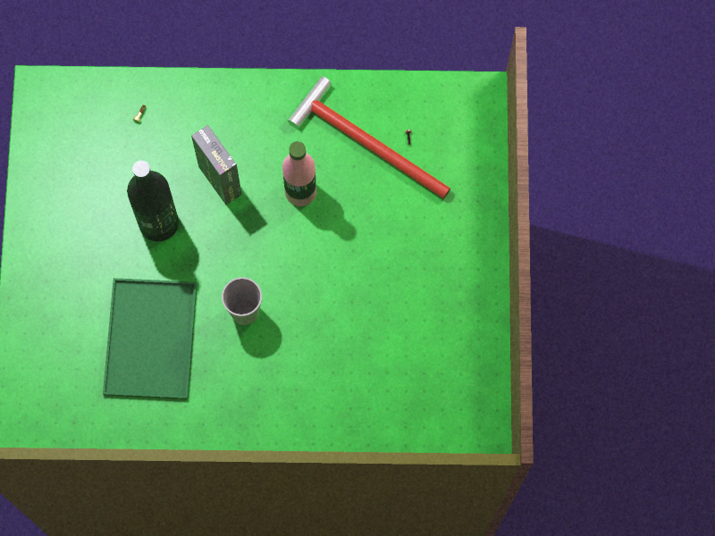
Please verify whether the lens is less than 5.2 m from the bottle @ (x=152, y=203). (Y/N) Y
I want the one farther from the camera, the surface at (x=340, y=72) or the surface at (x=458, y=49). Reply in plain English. It's the surface at (x=458, y=49).
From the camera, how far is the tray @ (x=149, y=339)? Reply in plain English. The camera is 3.34 m from the tray @ (x=149, y=339).
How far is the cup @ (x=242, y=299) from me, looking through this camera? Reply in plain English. Approximately 3.36 m.
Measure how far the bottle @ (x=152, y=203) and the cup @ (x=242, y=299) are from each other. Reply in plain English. I'd say 0.28 m.
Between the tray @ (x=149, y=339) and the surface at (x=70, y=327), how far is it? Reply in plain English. roughly 0.15 m
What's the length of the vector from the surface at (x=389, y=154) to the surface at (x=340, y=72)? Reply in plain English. They're about 0.20 m apart.
